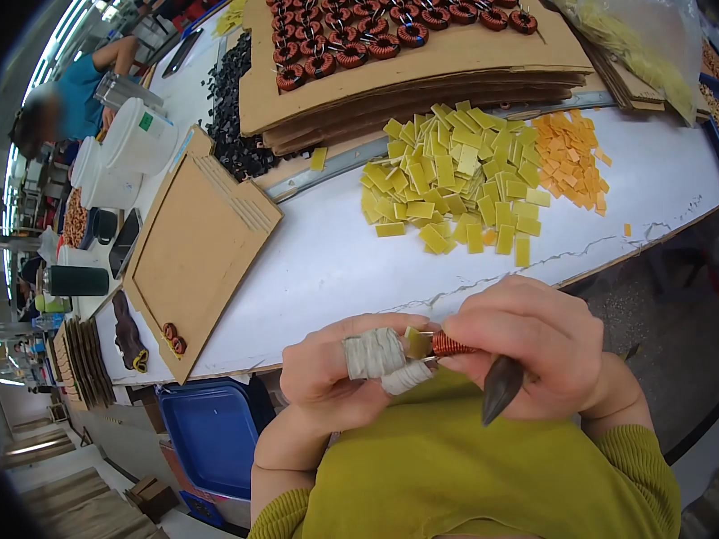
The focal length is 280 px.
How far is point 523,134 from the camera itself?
0.23 metres

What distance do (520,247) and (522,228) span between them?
0.77 inches

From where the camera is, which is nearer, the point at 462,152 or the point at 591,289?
the point at 462,152

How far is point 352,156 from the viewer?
282 mm

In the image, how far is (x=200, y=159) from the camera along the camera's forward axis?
32.1cm

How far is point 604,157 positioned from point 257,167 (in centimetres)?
41.7

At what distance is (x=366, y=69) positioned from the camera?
0.622ft

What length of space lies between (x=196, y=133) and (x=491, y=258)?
42.7 cm

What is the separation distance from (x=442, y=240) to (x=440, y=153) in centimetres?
8.4

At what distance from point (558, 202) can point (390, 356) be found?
0.24 metres

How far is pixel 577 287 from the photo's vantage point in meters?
0.67

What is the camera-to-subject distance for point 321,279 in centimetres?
29.8

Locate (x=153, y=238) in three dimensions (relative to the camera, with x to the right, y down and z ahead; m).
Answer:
(-0.349, -0.052, 0.367)

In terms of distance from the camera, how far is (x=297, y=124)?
24.4 cm

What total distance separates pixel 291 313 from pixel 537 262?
272mm

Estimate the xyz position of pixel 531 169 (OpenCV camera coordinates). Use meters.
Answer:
(0.175, -0.105, 0.231)

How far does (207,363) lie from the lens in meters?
0.35

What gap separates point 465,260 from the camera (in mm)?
255

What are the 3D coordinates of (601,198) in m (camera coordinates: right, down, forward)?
(0.264, -0.080, 0.208)
